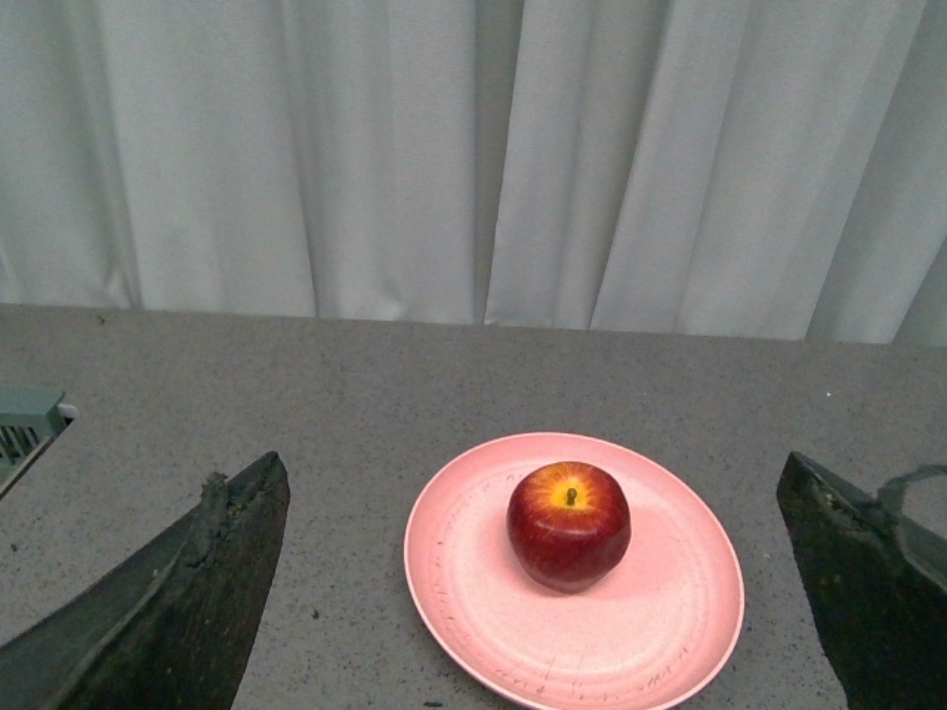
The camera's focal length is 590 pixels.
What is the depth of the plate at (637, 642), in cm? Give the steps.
Real size ≈ 22.3 cm
Edge pixels: (406, 570), (740, 570)
Size in the image = 740 − 406 = 334 px
Distance = focal length × real size / size in the image = 590 × 22.3 / 334 = 39.4 cm
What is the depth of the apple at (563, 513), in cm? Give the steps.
Real size ≈ 7.9 cm
Edge pixels: (540, 467), (597, 581)
Size in the image = √((597 − 540)² + (581 − 467)²) = 127 px
Distance = focal length × real size / size in the image = 590 × 7.9 / 127 = 36.7 cm
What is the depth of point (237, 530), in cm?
8.0
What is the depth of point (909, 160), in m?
0.613
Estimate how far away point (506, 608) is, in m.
0.382
